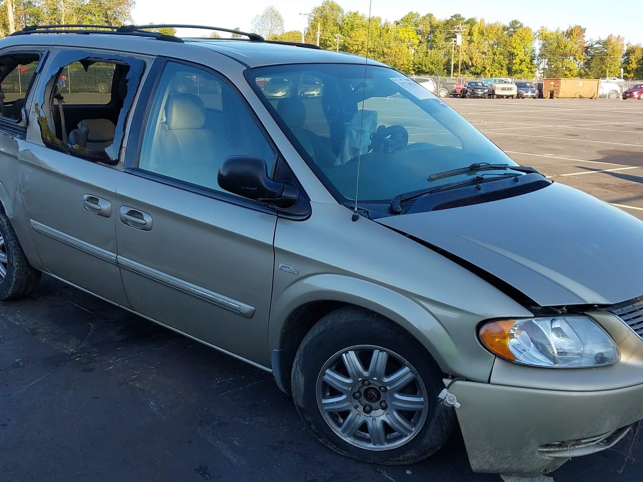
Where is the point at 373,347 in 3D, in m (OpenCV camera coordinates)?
(0.22, 0.46, 3.05)

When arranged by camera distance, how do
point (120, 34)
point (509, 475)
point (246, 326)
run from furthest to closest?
1. point (120, 34)
2. point (246, 326)
3. point (509, 475)

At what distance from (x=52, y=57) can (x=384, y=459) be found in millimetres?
3331

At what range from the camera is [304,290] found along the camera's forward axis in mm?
3182

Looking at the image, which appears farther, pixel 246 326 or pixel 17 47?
pixel 17 47

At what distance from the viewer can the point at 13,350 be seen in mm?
4404

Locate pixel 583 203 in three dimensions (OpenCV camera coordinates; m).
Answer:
(1.36, -0.20, 3.74)

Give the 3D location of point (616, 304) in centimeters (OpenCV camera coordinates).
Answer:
(117, 26, 286)

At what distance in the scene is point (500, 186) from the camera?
370 centimetres

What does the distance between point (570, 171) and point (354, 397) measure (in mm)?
10323

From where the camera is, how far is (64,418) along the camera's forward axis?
3.60 meters

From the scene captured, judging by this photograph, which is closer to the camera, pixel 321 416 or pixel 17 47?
pixel 321 416

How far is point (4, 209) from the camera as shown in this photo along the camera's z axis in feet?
15.8

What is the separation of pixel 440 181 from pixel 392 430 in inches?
49.0

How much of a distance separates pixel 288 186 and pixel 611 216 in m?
1.66

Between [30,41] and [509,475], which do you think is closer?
[509,475]

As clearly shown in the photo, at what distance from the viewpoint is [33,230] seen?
460cm

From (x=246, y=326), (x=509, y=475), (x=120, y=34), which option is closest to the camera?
(x=509, y=475)

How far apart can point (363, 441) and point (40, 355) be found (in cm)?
222

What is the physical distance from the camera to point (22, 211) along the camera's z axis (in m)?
4.65

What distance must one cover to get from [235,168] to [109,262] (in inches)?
51.3

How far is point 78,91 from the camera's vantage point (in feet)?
16.2

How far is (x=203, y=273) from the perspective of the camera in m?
3.57
